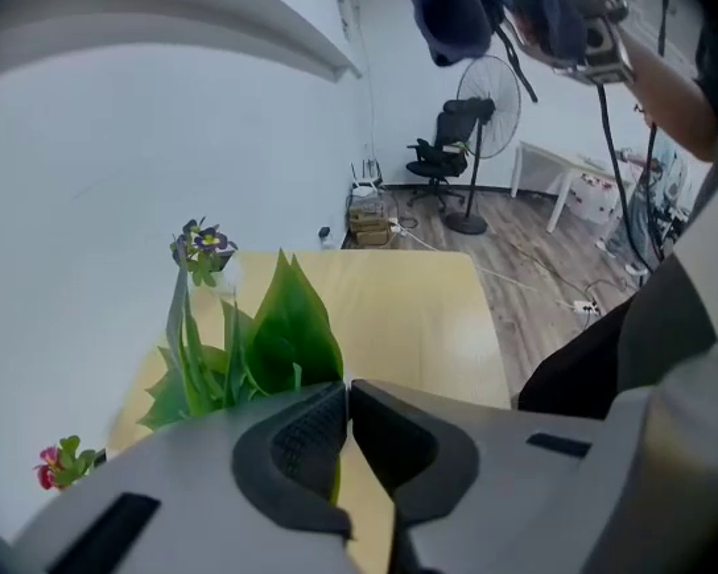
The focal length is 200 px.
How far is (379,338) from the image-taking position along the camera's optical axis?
28.4 centimetres

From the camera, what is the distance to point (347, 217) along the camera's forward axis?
167.4cm

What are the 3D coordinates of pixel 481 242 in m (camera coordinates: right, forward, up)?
(1.026, 1.518, 0.373)

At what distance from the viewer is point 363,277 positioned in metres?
0.37

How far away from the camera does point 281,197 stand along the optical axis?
2.432 feet

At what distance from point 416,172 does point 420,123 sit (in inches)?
25.95

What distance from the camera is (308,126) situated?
34.66 inches

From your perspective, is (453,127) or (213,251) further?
(453,127)

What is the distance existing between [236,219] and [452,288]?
599 millimetres

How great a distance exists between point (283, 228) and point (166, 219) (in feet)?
1.59

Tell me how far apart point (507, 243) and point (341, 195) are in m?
1.45

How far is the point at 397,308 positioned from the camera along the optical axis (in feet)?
1.04

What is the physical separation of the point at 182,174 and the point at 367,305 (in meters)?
0.51

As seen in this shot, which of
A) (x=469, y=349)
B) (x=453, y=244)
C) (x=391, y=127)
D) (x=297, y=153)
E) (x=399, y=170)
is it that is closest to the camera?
(x=469, y=349)

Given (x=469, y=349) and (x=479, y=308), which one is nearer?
(x=469, y=349)

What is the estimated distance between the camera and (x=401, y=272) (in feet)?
1.21

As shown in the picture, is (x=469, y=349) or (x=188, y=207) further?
(x=188, y=207)

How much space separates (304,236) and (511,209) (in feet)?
7.47

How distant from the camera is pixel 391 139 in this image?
1.95 meters

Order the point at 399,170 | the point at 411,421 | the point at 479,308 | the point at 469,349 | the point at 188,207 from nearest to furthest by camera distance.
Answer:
the point at 411,421
the point at 469,349
the point at 479,308
the point at 188,207
the point at 399,170

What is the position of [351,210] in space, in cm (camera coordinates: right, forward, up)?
(-5.5, 157.1, 63.1)

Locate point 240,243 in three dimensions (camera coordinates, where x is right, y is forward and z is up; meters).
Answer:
(-0.365, 0.549, 0.136)

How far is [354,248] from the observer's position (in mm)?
1634
